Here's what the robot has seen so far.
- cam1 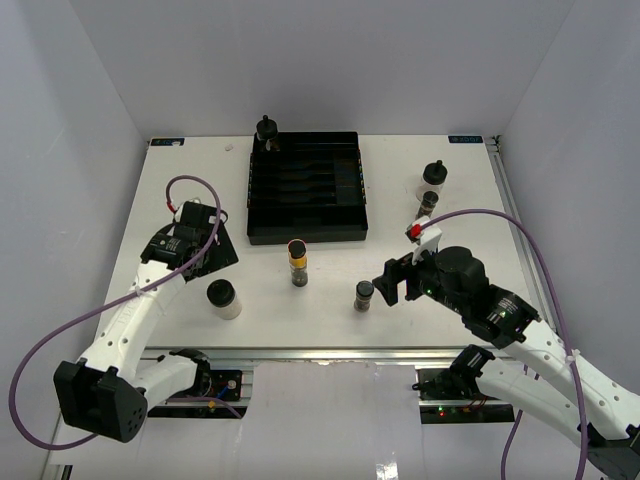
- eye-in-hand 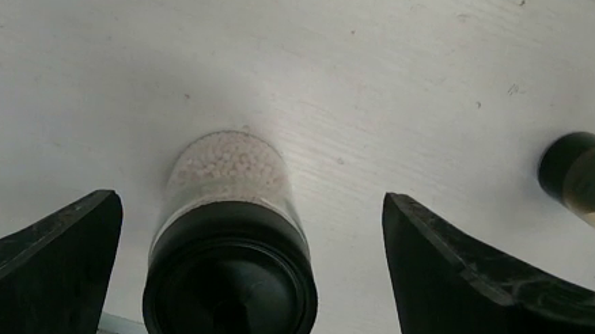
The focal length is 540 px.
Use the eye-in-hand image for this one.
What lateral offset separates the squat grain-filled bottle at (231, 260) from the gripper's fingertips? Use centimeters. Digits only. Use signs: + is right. -0.7
